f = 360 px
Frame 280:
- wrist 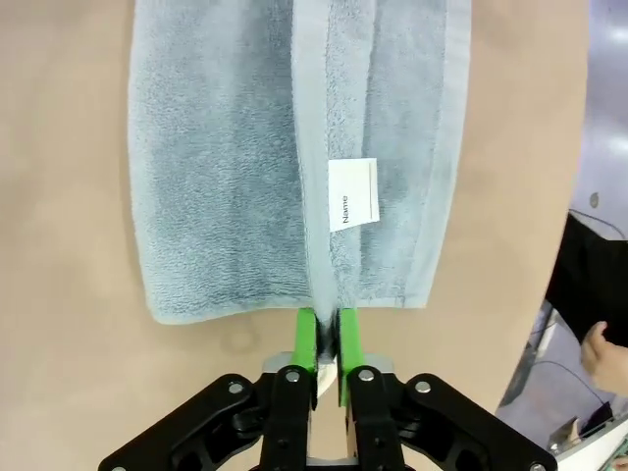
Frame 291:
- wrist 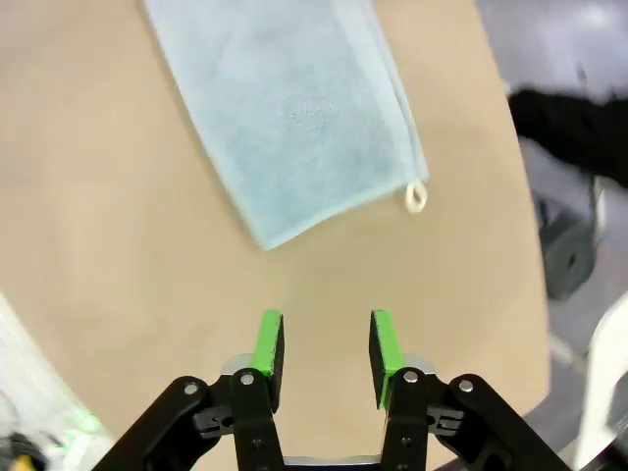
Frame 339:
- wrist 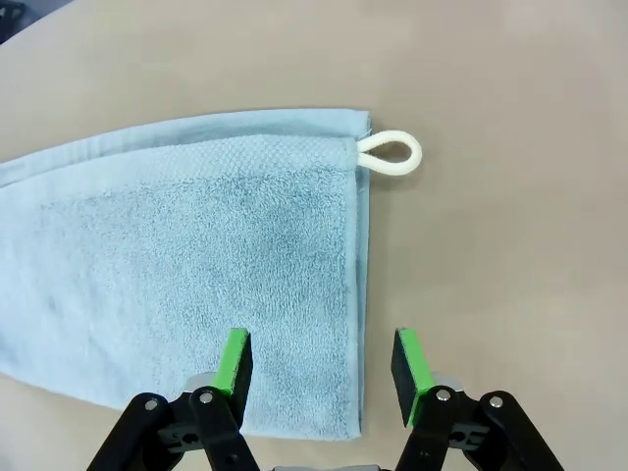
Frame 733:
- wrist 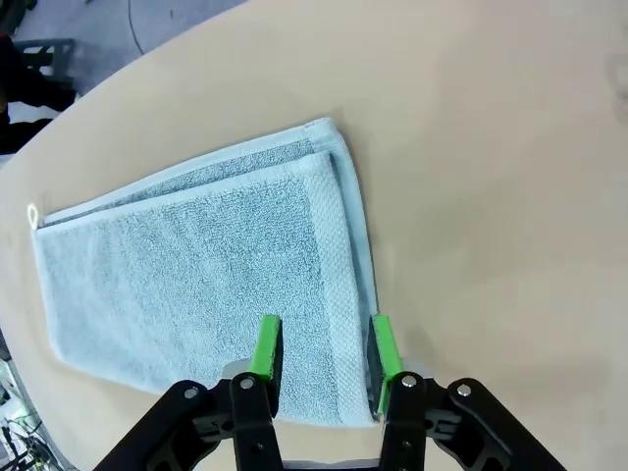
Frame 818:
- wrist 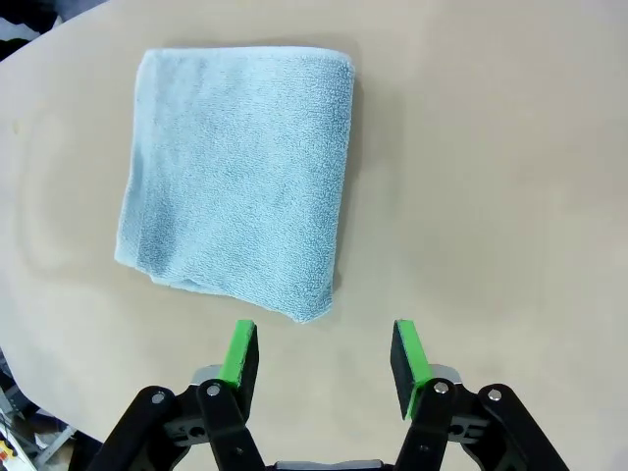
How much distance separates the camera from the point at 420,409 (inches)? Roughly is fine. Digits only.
3

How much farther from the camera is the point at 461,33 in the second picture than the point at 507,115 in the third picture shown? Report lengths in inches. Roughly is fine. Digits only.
6

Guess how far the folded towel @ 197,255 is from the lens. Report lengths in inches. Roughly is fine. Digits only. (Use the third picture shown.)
7

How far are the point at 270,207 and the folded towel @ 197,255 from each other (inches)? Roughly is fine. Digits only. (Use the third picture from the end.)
2

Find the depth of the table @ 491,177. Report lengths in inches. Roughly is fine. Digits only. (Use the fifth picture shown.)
9

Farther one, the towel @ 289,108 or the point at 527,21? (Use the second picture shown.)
point at 527,21

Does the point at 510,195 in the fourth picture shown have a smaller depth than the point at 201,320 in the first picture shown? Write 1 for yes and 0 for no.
1

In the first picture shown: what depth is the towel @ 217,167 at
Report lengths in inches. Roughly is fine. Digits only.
7

